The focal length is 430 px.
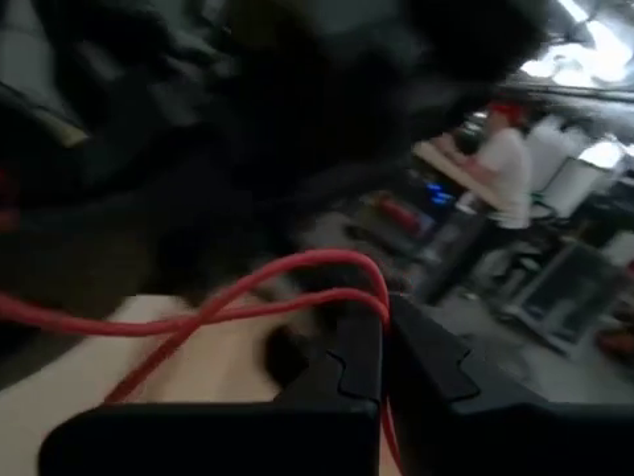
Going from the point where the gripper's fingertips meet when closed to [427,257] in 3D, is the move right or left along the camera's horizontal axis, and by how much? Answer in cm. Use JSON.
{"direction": "right", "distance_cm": 76.6}

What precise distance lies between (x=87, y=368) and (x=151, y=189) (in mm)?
285

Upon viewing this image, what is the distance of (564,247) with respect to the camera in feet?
8.936

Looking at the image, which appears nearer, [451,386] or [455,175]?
[451,386]

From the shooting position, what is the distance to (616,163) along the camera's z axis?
168.44 inches

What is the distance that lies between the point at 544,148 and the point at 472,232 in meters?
2.618

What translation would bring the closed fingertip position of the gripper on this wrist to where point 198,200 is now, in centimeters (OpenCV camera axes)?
(-5.3, -3.1, 2.7)

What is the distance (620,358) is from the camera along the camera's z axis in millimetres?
4354

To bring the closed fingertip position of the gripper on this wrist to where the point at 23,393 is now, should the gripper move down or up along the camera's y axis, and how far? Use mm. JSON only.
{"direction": "down", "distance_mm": 90}

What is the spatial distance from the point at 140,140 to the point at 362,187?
8.4cm

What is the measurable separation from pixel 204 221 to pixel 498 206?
8.319ft

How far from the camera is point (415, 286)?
109.93 inches

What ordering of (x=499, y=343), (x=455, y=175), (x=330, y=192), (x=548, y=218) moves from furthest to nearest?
(x=548, y=218)
(x=499, y=343)
(x=455, y=175)
(x=330, y=192)

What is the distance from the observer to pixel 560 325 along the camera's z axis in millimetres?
2659

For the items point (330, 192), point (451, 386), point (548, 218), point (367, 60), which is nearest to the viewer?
point (451, 386)

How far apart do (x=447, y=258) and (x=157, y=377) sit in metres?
2.419

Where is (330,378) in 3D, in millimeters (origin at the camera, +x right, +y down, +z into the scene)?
(2, 21, 62)

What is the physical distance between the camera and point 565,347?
2637mm

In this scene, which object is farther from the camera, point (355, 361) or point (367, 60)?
point (367, 60)

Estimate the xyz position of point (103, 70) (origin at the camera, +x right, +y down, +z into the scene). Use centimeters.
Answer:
(-8.5, -6.6, 17.4)

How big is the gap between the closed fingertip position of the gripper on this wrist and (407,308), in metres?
0.020

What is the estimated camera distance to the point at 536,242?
3.617 meters

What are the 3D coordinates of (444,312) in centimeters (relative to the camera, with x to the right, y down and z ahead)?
(96.9, 56.7, 319.0)

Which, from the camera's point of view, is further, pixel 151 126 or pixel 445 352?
pixel 151 126

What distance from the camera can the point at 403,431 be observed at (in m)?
0.079

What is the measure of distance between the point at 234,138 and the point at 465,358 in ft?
0.354

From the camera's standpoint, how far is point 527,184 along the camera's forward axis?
8.207 ft
